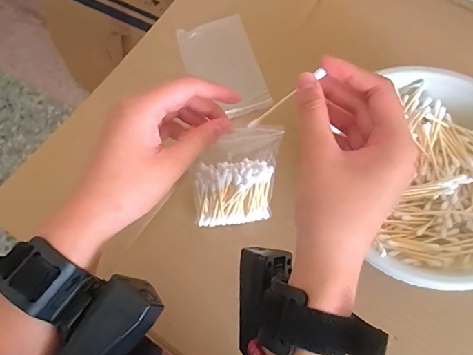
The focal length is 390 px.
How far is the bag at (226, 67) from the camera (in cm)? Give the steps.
Edges: (205, 23), (241, 116)
Physical span ~ 11.7 cm
Span in the image = sqrt((241 - 205)**2 + (116 - 23)**2) = 100 px
Distance = focal length * physical span / span in the image = 390 * 11.7 / 100 = 45.6 cm
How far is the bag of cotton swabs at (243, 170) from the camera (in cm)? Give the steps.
Edges: (239, 127), (239, 224)
Physical span ~ 8.1 cm
Span in the image = 224 - 127 = 97 px
Distance = focal length * physical span / span in the image = 390 * 8.1 / 97 = 32.6 cm
